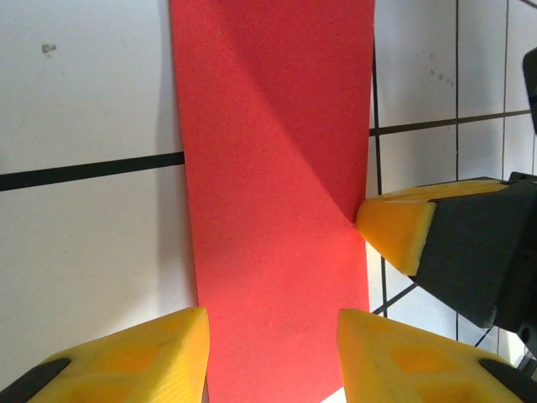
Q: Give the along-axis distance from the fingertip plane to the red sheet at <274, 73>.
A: 6.8 cm
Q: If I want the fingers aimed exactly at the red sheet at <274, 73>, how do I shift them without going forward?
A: Right by 0.1 cm / up by 6.0 cm
